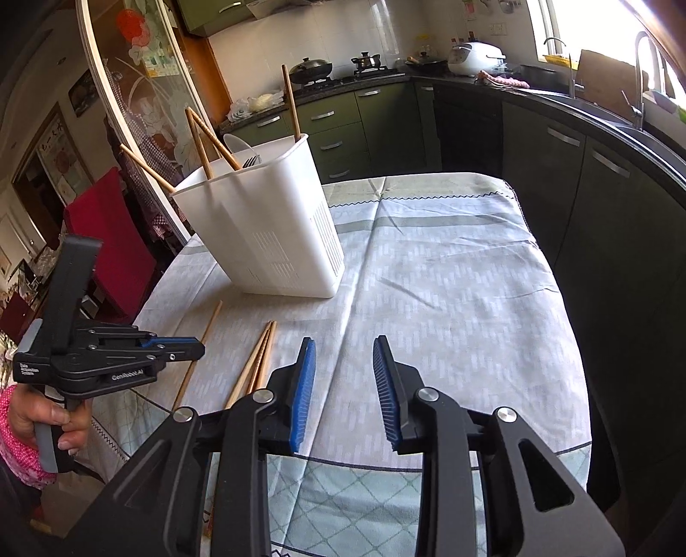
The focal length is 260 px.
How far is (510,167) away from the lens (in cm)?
79.9

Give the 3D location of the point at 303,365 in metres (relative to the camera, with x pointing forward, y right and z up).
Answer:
(0.100, -0.015, -0.032)

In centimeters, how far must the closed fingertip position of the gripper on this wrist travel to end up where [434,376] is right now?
10.6

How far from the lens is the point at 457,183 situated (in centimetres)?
37.4

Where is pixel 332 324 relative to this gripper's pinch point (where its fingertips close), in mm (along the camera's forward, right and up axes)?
(127, -9, -5)

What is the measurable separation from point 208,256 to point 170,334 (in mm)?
160

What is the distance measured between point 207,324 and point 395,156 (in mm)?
1758

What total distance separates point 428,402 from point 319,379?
161 millimetres

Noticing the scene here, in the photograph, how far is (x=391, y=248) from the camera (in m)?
0.306

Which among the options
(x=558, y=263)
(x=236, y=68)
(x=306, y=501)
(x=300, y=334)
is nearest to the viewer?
(x=306, y=501)

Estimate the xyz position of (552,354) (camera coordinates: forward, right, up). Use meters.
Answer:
(0.168, 0.183, -0.062)

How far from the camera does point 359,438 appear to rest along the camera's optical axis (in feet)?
0.577

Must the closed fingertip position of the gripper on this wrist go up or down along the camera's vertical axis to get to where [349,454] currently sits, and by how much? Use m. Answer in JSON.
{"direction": "down", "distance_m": 0.093}

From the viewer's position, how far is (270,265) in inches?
10.06

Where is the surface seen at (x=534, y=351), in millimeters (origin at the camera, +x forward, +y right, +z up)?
(177, 166, -59)

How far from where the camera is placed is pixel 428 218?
1.080 ft

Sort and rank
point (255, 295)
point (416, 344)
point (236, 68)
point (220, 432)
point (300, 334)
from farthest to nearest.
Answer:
1. point (236, 68)
2. point (255, 295)
3. point (300, 334)
4. point (416, 344)
5. point (220, 432)

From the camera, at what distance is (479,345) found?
0.654 ft

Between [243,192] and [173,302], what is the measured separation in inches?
10.80

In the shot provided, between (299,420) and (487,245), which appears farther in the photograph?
(487,245)

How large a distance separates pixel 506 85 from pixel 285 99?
1.476 meters

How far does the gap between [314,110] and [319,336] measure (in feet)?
5.241

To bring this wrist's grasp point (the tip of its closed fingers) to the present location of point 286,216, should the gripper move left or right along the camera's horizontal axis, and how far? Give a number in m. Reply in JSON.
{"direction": "left", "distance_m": 0.044}

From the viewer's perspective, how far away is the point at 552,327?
183 mm

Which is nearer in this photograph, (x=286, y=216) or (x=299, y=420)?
(x=299, y=420)

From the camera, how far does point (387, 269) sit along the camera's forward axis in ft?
0.936

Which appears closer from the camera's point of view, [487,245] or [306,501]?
[306,501]
